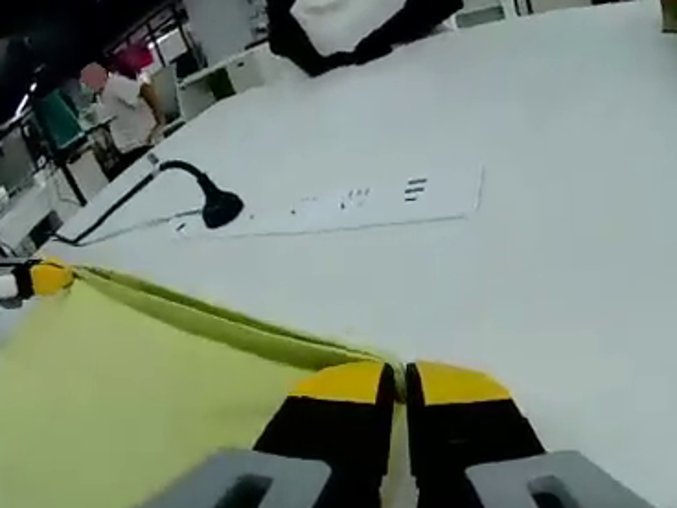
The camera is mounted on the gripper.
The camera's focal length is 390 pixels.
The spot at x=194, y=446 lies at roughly 14 cm from the camera.
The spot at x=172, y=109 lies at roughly 222 cm from the camera.
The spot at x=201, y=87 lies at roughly 368 cm from the camera.
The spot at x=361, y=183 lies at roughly 27 cm from the camera.
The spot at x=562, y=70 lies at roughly 30 cm from the camera.
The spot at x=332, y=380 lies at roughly 10 cm from the camera.
